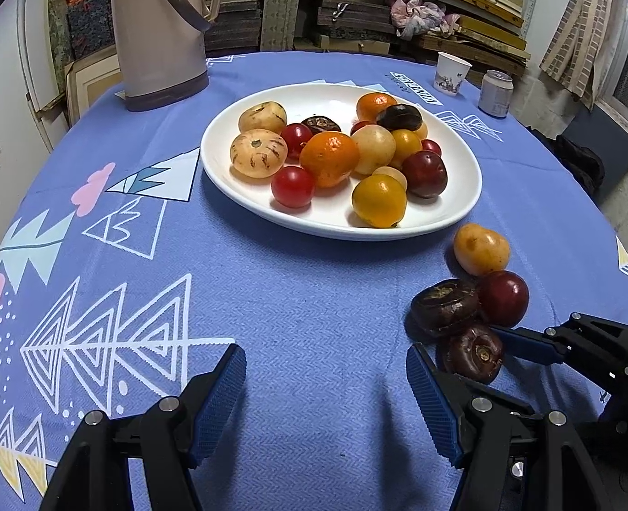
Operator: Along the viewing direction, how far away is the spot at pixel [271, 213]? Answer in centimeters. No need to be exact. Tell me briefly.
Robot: The distance between the lens and the spot at pixel [271, 213] is 17 centimeters.
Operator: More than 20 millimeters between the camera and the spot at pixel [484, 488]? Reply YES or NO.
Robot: YES
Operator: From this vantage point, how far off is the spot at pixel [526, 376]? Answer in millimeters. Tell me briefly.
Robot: The distance from the camera to the spot at pixel [526, 376] is 142 millimeters.
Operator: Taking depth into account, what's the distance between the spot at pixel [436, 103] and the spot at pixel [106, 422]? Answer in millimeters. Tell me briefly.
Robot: distance from the spot at pixel [436, 103] to the spot at pixel [106, 422] is roughly 557 millimeters
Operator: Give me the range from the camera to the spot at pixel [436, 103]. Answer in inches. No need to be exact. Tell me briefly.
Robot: The z-distance from the camera to the spot at pixel [436, 103] is 16 inches.
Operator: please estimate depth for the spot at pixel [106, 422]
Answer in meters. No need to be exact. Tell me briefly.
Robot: The camera sees the spot at pixel [106, 422] at a depth of 0.06 meters.
